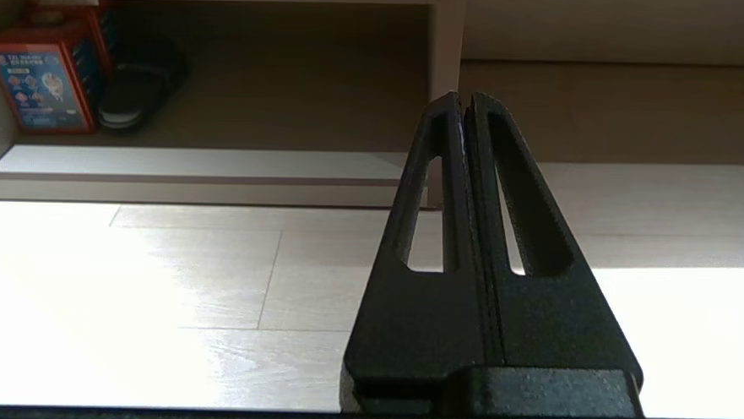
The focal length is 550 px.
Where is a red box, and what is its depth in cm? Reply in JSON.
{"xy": [44, 59], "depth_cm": 95.3}
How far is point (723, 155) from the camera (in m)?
1.15
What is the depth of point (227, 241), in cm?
95.3
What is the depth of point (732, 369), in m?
0.79
